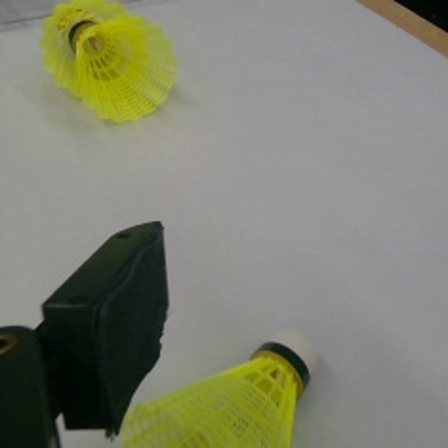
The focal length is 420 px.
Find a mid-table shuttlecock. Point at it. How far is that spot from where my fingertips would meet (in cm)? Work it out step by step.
Where the fingertips would meet: pixel (308, 251), depth ≈ 11.2 cm
Mid-table shuttlecock: pixel (109, 56), depth ≈ 28.1 cm
Ahead = object depth − fingertip depth = 28.1 − 11.2 = 16.9 cm
Right of the fingertips ≈ -12.2 cm
Down from the fingertips ≈ -12.1 cm
Distance = √(ahead² + right² + down²) = √(16.9² + (-12.2)² + (-12.1)²) = 24.1 cm
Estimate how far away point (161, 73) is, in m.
0.277
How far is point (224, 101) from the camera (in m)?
0.306
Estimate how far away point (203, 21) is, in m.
0.368
